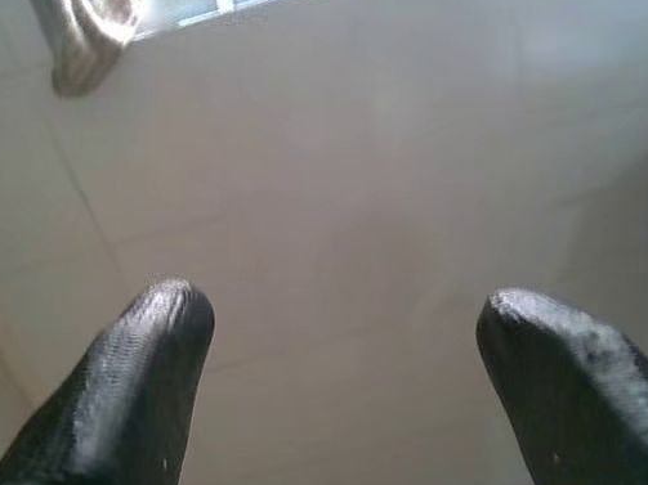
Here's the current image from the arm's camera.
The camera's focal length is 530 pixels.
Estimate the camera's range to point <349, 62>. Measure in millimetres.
around 649mm
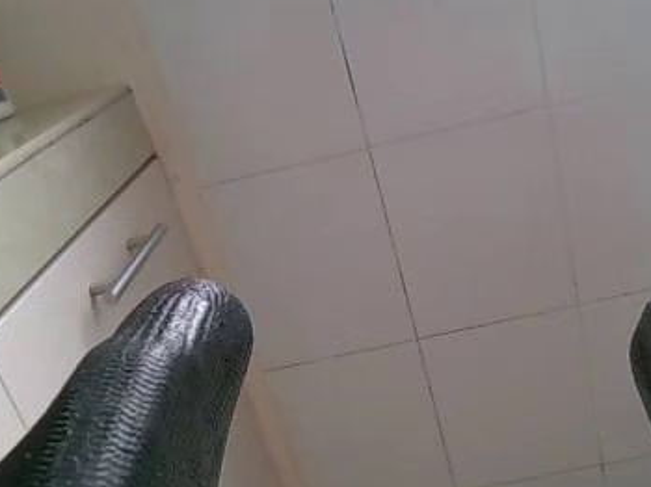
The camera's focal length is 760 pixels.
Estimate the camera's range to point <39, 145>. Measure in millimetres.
around 590mm
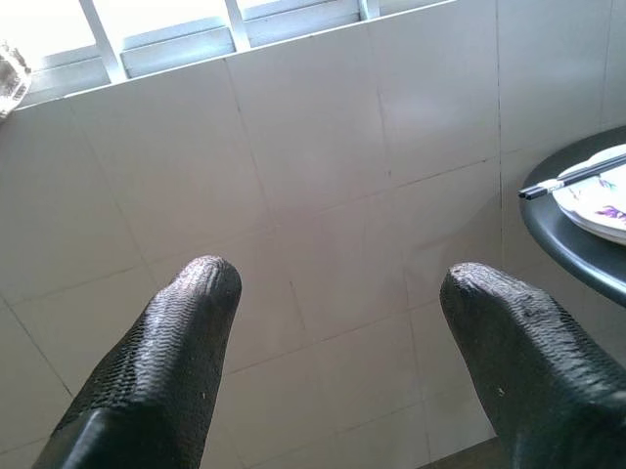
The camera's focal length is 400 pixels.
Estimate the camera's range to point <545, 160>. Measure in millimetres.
around 606mm
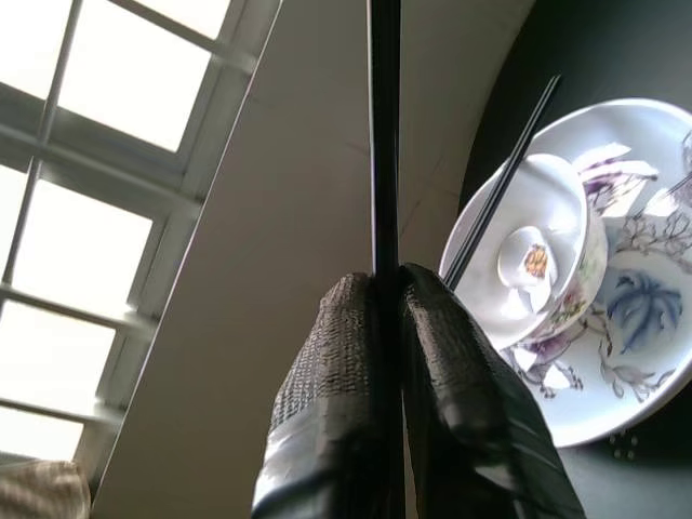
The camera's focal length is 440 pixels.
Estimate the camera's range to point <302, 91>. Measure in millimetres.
around 484mm
